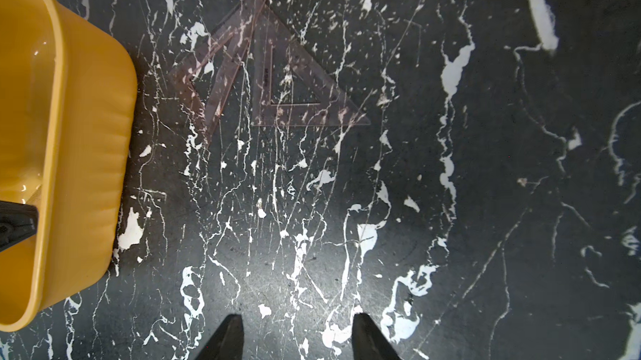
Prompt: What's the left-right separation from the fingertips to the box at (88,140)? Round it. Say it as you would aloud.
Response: Left by six inches.

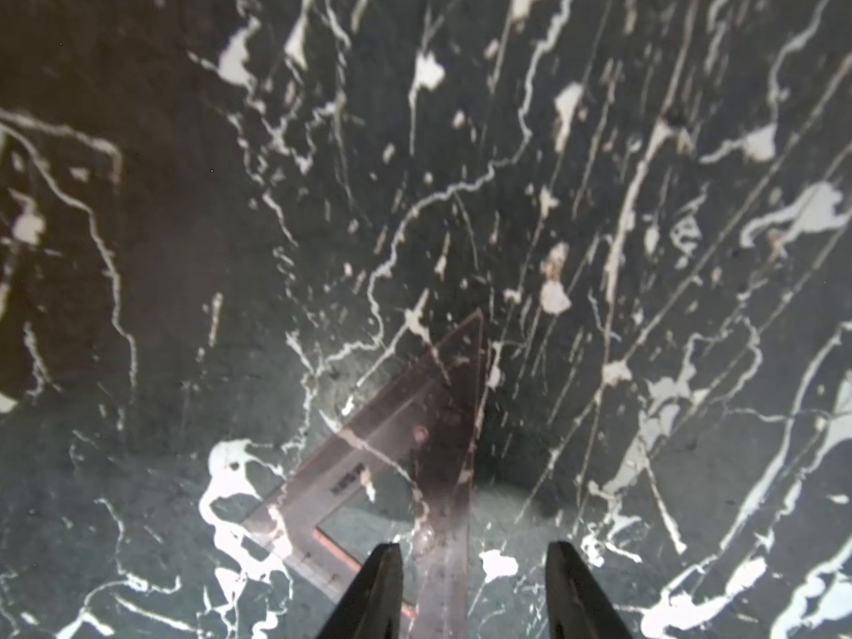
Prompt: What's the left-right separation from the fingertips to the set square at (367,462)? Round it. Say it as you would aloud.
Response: Left by one inch.

